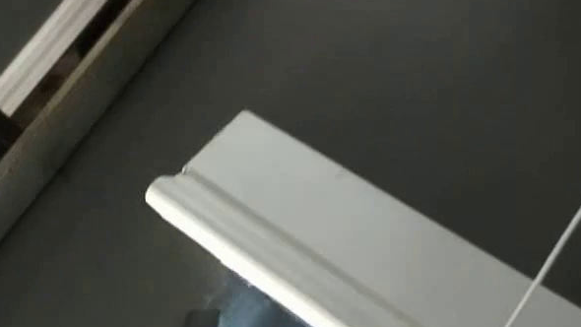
the surface at (437, 59) depth estimate (m)	0.305
3D dist the surface at (174, 308) to the surface at (472, 229) (m)	0.124
the surface at (38, 157) depth (from camera) (m)	0.344
true distance the surface at (187, 94) to the surface at (38, 157) (m)	0.077
3D dist the surface at (437, 59) to the surface at (336, 149) (m)	0.056
the surface at (187, 94) observed depth (m)	0.346
